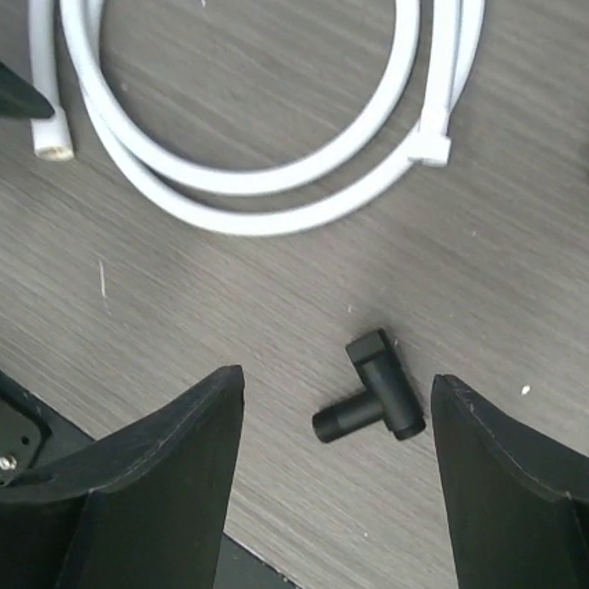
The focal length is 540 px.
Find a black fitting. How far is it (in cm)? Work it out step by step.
Position in the image: (390, 399)
Endpoints: (313, 422), (406, 377)
Span in the image = √((406 − 313)² + (422 − 377)²) = 103 px
Real span ≈ 6.3 cm
Distance from the camera = focal length × real span / span in the image = 540 × 6.3 / 103 = 33.0 cm
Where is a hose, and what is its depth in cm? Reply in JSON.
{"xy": [132, 150], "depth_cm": 32.7}
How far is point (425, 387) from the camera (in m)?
0.33
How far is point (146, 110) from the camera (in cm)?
34.1
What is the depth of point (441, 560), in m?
0.33
